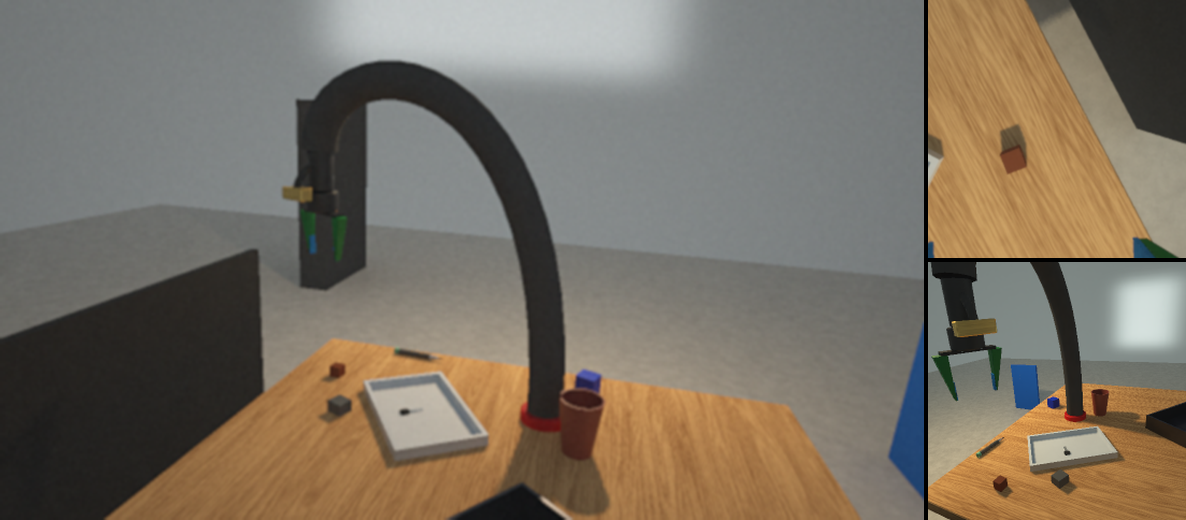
Query: Is the block near (1013, 159) nearer the camera than the point at (1097, 53), or is it the reverse?
Result: block near (1013, 159)
Query: Is the point at (966, 150) farther from the camera than the point at (1118, 158), or is it the other way around?
Result: point at (1118, 158)
Query: Guess how far the point at (958, 82) is from the lens. Use centimeters. Leave out the unit.
Result: 35.6
Query: The point at (1113, 140) nearer to the lens than the point at (1072, 140)?
Result: No
Query: From this vantage point, how far off is the point at (1073, 199)? Use centimeters. Leave out the unit.
Result: 38.3
